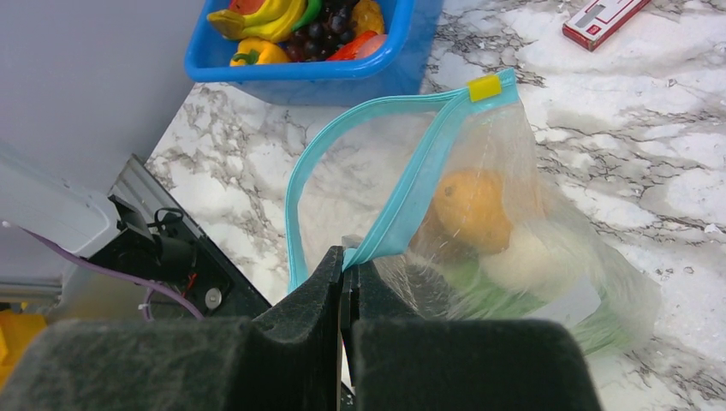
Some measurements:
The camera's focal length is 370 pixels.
Q1. Left or right: which way must the jaws travel to line up with the small red-and-white box at column 596, row 21? Answer in a sentence.
A1. Pretty sure it's right.

